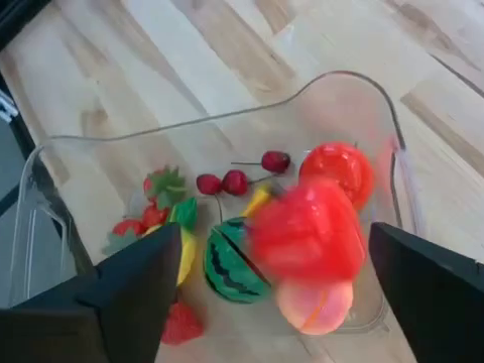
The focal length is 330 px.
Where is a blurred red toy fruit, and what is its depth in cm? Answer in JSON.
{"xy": [305, 234], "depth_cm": 19.1}
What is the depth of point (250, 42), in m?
0.326
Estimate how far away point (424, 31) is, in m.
0.275
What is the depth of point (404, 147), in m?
0.261
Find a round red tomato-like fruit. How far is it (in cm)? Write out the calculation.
Position in the image: (340, 172)
Edges: (310, 152), (372, 187)
Apparent size = sqrt((372 - 310)^2 + (187 - 152)^2) = 71 px
Actual size: about 5.1 cm
Depth = focal length * actual size / apparent size = 330 * 5.1 / 71 = 23.7 cm
